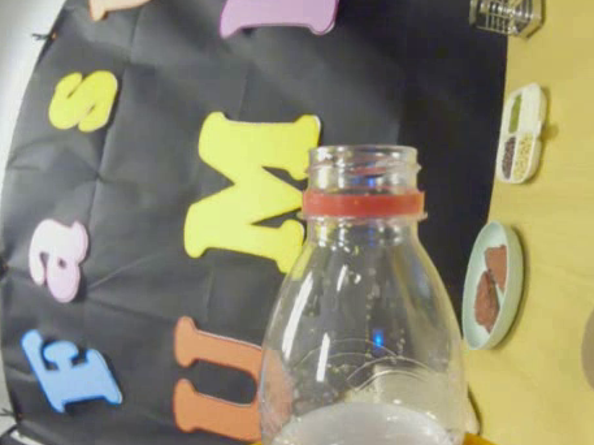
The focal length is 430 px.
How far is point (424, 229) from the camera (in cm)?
80.9
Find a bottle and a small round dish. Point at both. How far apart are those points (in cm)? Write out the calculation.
Bottle: at (364, 375), depth ≈ 9.6 cm
Small round dish: at (475, 297), depth ≈ 64.6 cm
Gap across the image ≈ 18.6 cm
Depth gap = 64.6 - 9.6 = 55.0 cm
Distance = √(gap across the image² + depth gap²) = √(18.6² + 55.0²) = 58.1 cm
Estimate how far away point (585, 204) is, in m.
0.392
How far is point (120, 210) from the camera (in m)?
0.940
